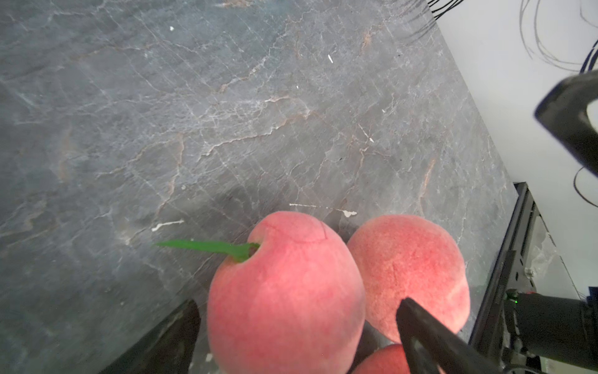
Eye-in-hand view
range offset the surface at (517, 237) behind the surface at (409, 276): 23.7 cm
d(the surface at (517, 237), the surface at (167, 102)): 52.1 cm
true distance the surface at (409, 276) to the surface at (466, 266): 21.3 cm
the surface at (191, 131) distance from lens: 13.3 cm
